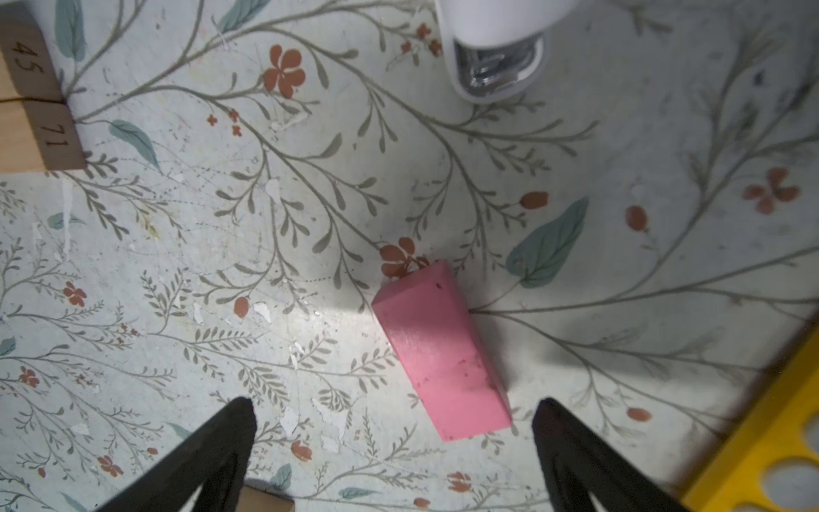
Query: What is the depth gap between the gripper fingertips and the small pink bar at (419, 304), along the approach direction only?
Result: 0.017 m
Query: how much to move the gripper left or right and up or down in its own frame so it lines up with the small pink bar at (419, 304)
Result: right: 0.009 m / up: 0.028 m
